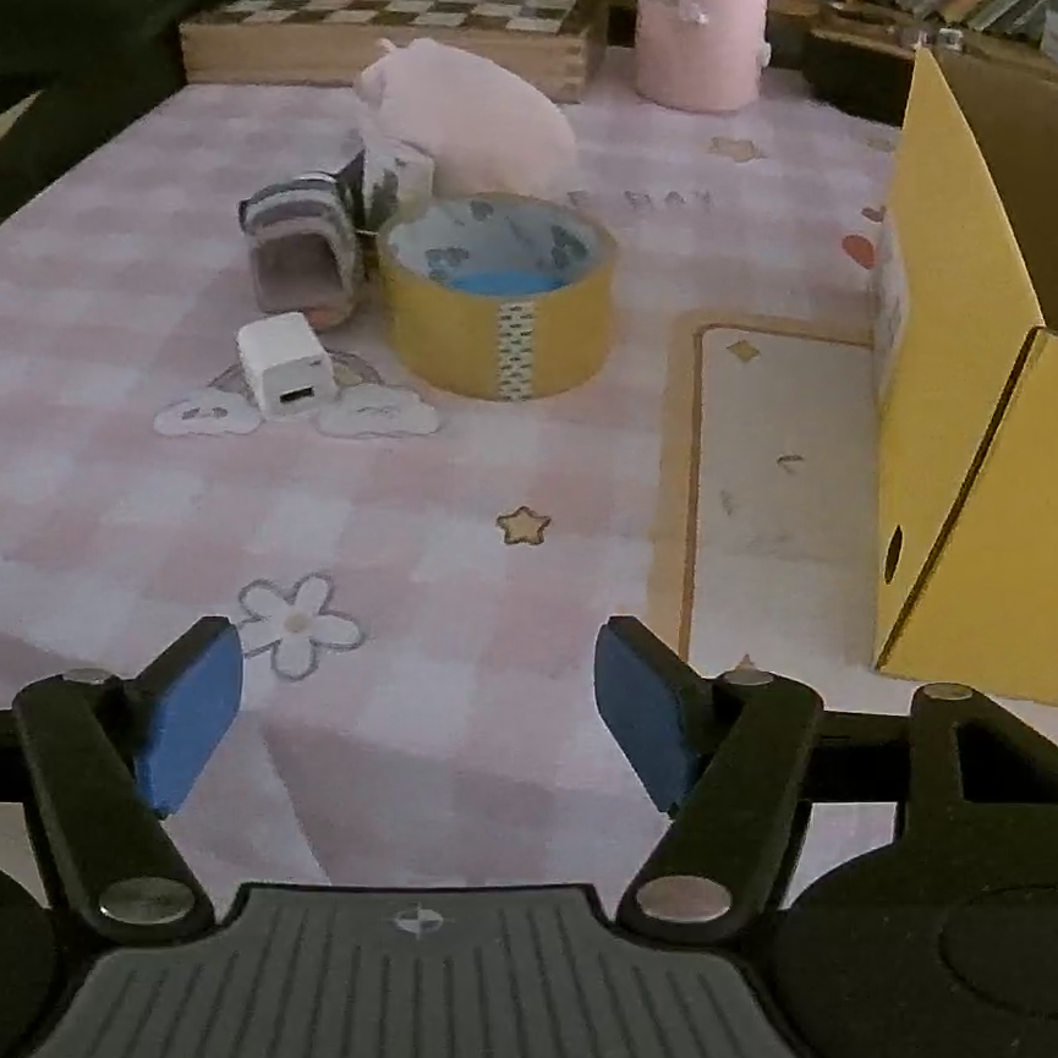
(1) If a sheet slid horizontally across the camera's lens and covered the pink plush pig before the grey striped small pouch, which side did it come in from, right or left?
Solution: Right.
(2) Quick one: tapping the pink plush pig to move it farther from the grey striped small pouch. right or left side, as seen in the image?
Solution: Left.
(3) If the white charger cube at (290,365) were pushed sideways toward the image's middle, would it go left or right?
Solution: Right.
